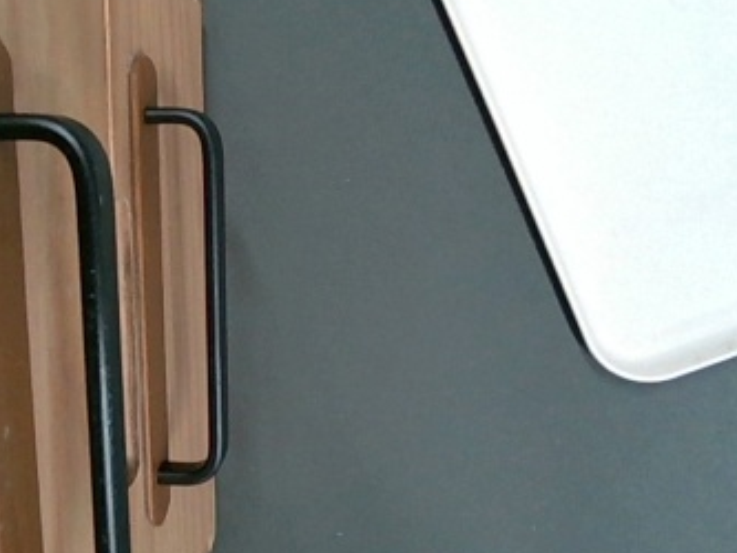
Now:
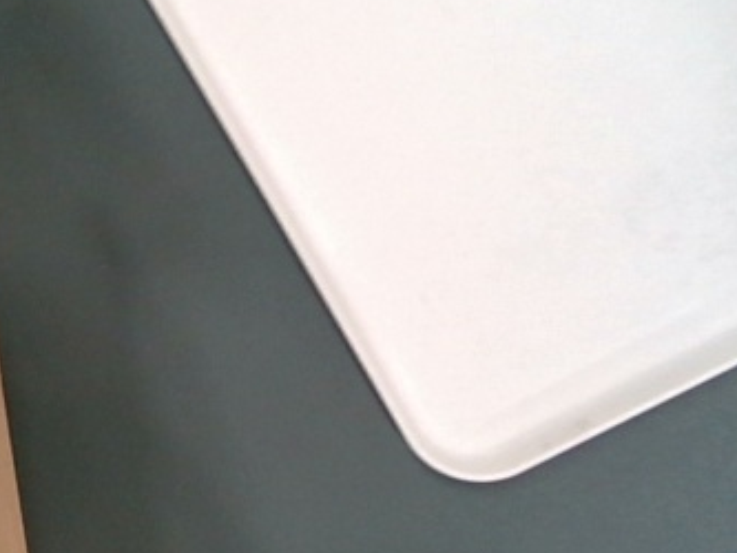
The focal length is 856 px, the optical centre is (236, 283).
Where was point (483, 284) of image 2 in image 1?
[666, 225]
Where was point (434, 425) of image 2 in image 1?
[608, 334]
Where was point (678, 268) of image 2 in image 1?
out of view
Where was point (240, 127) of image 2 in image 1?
[484, 77]
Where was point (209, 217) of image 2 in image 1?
[446, 148]
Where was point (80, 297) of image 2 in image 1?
[326, 203]
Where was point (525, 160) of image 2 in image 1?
[718, 129]
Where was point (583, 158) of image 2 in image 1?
out of view
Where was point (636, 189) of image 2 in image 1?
out of view
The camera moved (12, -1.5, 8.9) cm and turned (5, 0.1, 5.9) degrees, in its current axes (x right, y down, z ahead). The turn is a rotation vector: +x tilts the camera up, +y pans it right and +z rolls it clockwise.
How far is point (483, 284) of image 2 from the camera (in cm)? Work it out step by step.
Match in image 1: (666, 225)
Lens distortion: small
With the camera's turn undone = (666, 225) rotated by (-5, -0.1, -5.9) degrees = (658, 256)
Shift in x = 658 - 483 = 175 px
Pixels from centre = 658 - 236 = 422 px
Depth = (focal length * move right - pixels from centre * move ahead) / shift = (856 * 12 - 422 * 8.9) / 175 = (10272 - 3755.8) / 175 = 6516.2 / 175 = 37.2 cm
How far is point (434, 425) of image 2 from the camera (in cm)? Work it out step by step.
Match in image 1: (608, 334)
Lens distortion: small
With the camera's turn undone = (608, 334) rotated by (-5, -0.1, -5.9) degrees = (616, 370)
Shift in x = 616 - 434 = 182 px
Pixels from centre = 616 - 236 = 380 px
Depth = (focal length * move right - pixels from centre * move ahead) / shift = (856 * 12 - 380 * 8.9) / 182 = (10272 - 3382) / 182 = 6890 / 182 = 37.9 cm
